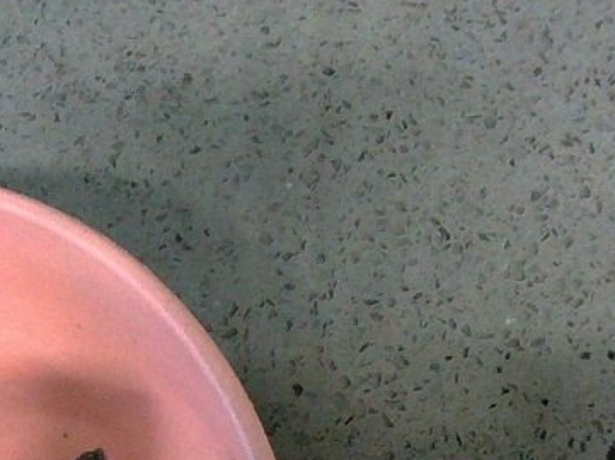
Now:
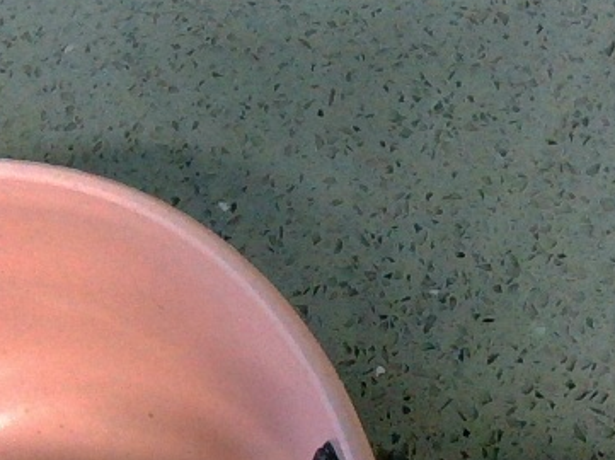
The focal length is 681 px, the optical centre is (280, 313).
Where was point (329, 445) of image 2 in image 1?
on the gripper
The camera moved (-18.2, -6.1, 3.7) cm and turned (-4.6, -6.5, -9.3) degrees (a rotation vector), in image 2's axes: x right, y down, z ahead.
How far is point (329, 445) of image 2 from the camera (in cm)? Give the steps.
Match in image 1: it moves with the camera, so can't triangulate
Estimated depth ≈ 8.9 cm
